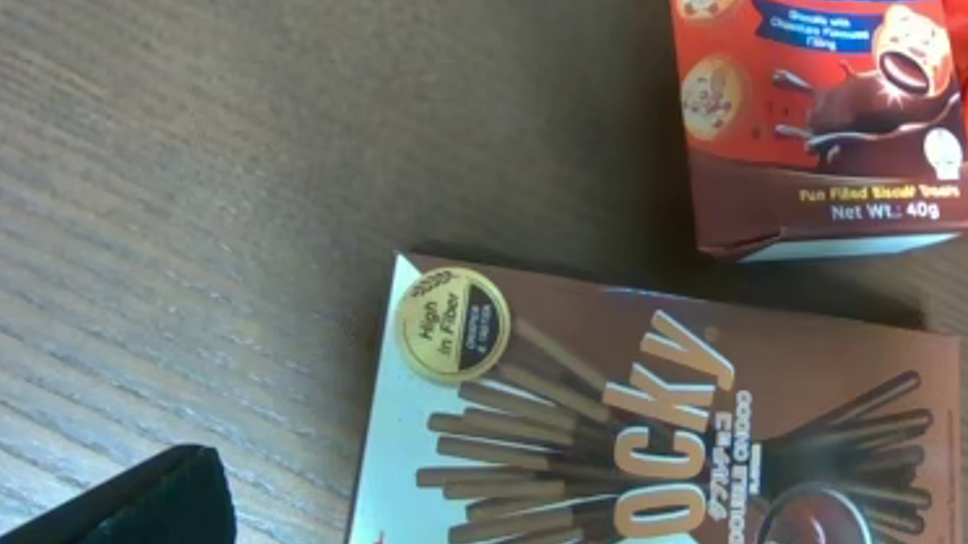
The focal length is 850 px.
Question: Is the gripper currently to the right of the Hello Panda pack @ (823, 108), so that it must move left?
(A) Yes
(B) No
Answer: (B)

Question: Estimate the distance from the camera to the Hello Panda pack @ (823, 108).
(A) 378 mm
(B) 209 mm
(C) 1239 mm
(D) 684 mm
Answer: (B)

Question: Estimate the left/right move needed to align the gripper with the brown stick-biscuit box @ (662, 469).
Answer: Right: 12 mm.

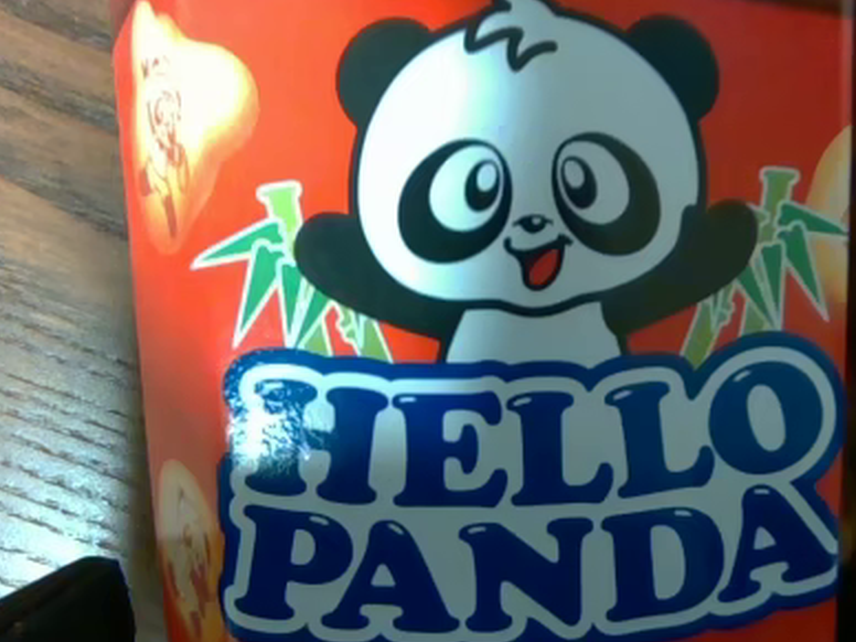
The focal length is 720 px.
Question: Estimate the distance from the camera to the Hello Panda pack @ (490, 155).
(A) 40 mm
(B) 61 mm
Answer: (B)

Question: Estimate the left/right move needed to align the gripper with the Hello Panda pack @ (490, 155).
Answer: Right: 3 mm.

